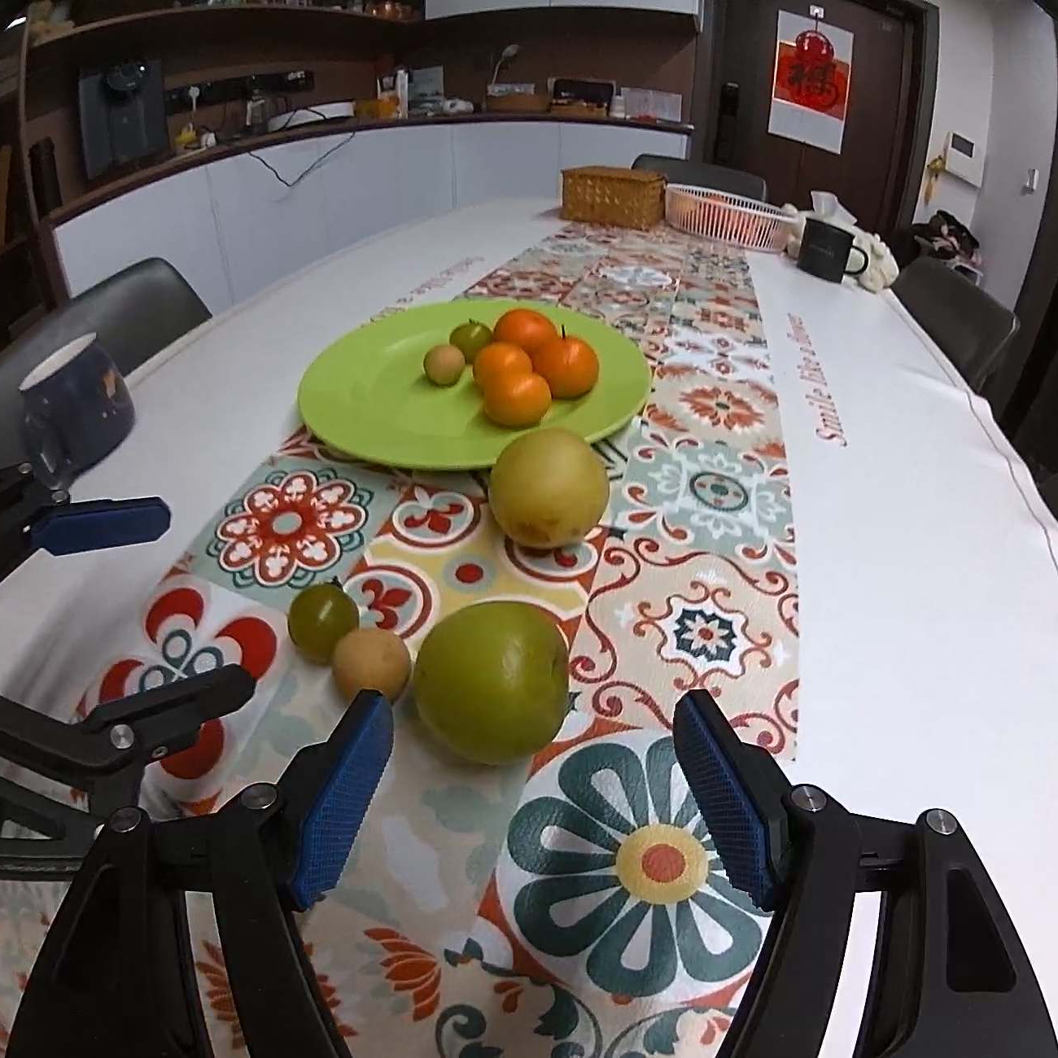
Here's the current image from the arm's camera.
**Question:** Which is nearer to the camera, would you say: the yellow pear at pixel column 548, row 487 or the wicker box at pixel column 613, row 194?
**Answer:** yellow pear

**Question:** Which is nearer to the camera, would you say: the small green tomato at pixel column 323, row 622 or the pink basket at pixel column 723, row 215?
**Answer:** small green tomato

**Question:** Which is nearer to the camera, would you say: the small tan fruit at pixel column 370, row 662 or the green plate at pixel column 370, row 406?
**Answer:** small tan fruit

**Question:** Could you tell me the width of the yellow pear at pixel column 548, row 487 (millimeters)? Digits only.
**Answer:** 49

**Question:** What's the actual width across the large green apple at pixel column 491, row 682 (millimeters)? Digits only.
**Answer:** 46

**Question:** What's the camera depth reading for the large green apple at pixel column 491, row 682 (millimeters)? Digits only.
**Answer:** 130

